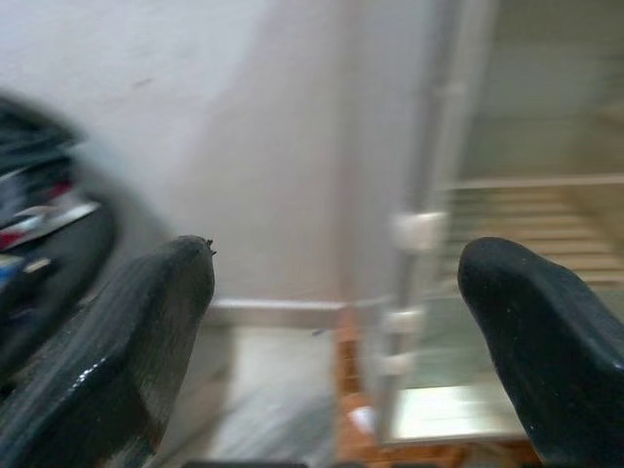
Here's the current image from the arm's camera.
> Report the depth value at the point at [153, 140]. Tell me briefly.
The point at [153, 140] sits about 32.7 in away.
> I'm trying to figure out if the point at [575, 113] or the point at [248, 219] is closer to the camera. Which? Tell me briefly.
I'd say the point at [575, 113].
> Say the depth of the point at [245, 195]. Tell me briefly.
Looks like 34.9 in.
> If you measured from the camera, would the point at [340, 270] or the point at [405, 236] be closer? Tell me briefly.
The point at [405, 236] is in front.
